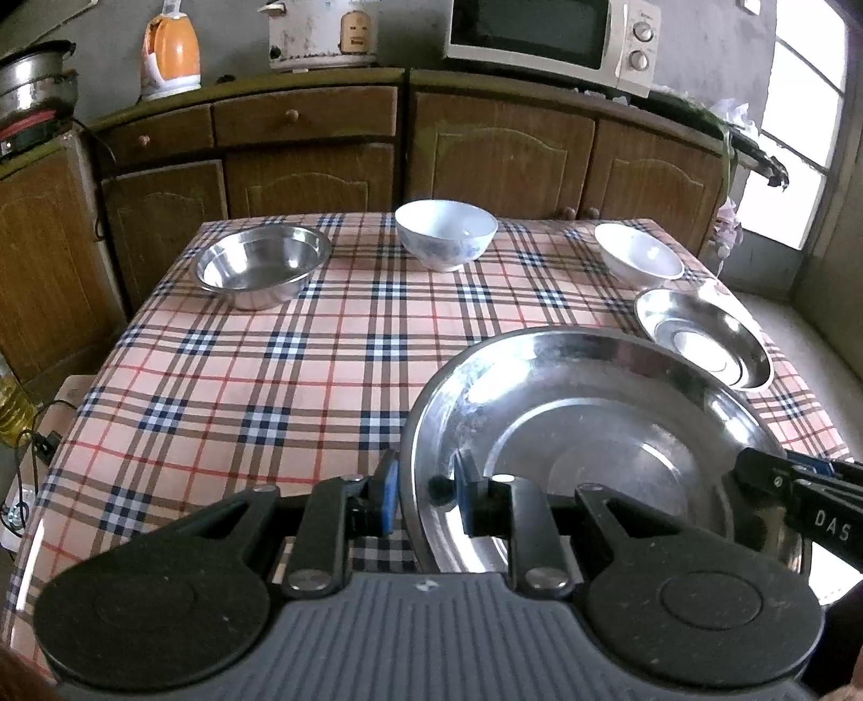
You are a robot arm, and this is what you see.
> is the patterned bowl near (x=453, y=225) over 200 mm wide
No
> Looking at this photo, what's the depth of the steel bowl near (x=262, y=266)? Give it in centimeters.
45.9 cm
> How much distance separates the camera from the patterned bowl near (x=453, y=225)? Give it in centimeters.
52.6 cm
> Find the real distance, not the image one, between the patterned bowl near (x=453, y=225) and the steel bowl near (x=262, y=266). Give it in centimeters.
25.9 cm
